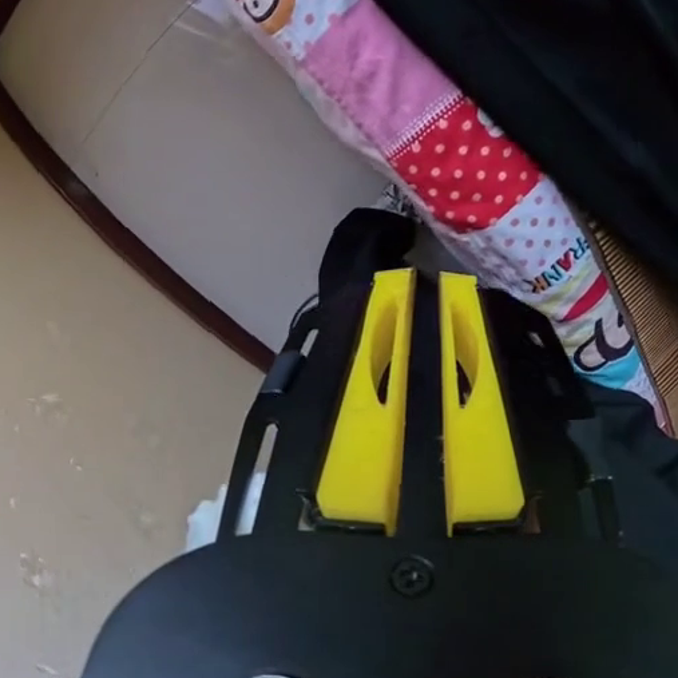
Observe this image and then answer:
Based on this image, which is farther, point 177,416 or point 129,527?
point 177,416

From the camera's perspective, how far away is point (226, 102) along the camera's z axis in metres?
1.054

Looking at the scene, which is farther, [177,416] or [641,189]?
[177,416]

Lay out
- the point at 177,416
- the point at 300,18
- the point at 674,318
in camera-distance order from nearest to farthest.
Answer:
the point at 300,18, the point at 674,318, the point at 177,416

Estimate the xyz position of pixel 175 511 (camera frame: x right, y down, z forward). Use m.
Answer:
(-0.425, 0.435, 0.885)

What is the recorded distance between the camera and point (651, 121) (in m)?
0.292

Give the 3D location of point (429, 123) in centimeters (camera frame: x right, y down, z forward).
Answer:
(9.2, -23.4, 35.9)

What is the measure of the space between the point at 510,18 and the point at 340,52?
0.188m

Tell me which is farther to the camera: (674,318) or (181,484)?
(181,484)

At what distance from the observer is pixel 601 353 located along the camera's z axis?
516 mm

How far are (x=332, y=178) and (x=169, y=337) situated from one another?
0.755 metres

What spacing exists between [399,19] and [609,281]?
0.456 metres

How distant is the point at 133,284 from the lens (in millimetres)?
1250

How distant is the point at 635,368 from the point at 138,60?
1663 mm

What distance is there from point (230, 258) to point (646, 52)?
1.332 meters

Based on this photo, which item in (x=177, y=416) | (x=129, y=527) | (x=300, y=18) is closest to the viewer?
(x=300, y=18)

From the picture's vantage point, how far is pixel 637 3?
20.6 cm

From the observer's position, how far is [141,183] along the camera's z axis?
4.047ft

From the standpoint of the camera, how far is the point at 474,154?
0.369 m

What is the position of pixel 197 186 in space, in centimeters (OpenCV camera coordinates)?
(-51.3, -50.3, 121.8)

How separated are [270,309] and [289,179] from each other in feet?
1.642

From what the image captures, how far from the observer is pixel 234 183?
120.1cm

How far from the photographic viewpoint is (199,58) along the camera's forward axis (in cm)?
98.2
